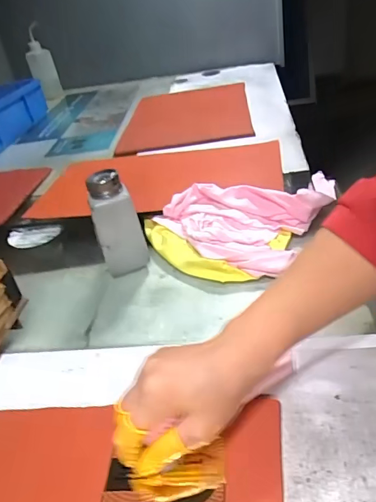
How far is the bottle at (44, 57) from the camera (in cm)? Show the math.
Endpoints: (29, 25), (56, 99)
Physical span ≈ 25.9 cm
Apparent span = √((56 - 29)² + (99 - 25)²) = 79 px
Focal length ≈ 410 px
Distance = focal length · physical span / apparent span = 410 · 25.9 / 79 = 134.4 cm
